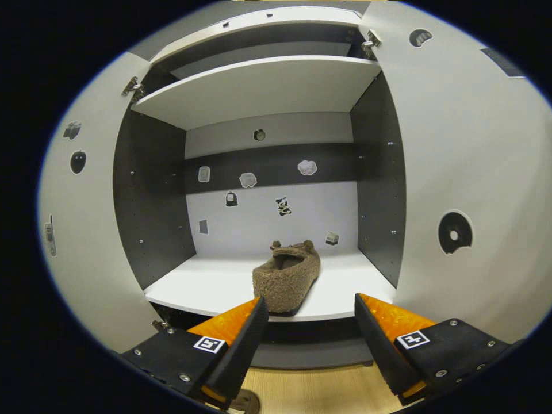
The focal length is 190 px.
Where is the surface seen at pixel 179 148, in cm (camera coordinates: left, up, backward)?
(30.3, 20.1, -48.1)

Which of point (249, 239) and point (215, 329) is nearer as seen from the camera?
point (215, 329)

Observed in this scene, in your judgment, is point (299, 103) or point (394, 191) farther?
point (299, 103)

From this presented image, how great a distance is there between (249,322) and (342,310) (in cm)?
19.7

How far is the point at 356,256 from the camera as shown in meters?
0.429

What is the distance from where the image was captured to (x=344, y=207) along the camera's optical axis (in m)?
0.479

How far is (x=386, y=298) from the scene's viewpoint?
0.229m

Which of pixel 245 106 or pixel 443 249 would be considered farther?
pixel 245 106

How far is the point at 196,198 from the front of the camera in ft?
1.726

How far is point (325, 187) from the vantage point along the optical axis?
47.8 centimetres

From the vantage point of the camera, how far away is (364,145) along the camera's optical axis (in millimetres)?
364

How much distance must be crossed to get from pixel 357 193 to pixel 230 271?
403 millimetres

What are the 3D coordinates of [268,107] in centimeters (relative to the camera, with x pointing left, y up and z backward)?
(3.2, 29.5, -42.2)

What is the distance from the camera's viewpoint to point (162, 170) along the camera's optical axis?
418 millimetres

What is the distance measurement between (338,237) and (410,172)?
1.161 feet

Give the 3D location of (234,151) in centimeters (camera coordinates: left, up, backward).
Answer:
(12.3, 17.7, -49.6)

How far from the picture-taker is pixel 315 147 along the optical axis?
466mm

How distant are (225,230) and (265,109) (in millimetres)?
404

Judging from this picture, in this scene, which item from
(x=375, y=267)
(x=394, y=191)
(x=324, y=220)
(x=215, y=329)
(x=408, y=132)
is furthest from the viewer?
(x=324, y=220)

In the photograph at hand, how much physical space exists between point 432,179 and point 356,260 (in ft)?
1.078

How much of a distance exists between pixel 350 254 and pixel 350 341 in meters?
0.271

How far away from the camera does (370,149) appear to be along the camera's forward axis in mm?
329

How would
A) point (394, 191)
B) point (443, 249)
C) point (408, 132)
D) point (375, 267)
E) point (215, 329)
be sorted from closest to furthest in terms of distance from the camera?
point (215, 329) → point (443, 249) → point (408, 132) → point (394, 191) → point (375, 267)
